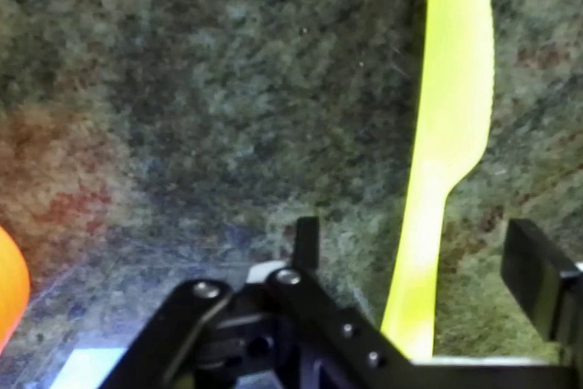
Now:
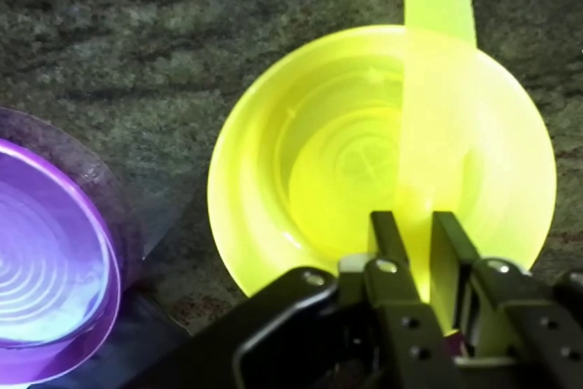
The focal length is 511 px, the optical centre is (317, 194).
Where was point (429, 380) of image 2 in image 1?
on the gripper
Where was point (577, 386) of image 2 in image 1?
on the gripper
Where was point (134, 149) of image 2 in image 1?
out of view
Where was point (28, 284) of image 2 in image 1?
out of view
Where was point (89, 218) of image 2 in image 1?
out of view
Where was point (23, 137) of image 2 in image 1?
out of view
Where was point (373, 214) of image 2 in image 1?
moved
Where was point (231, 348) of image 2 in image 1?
on the gripper
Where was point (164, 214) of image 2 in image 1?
out of view
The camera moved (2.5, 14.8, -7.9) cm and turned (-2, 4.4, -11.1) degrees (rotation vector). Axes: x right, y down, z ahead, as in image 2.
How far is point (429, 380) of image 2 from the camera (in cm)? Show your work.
Match in image 1: it moves with the camera, so can't triangulate
Depth ~ 8.0 cm
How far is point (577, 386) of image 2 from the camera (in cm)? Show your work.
Match in image 1: it moves with the camera, so can't triangulate
Depth ~ 7.8 cm
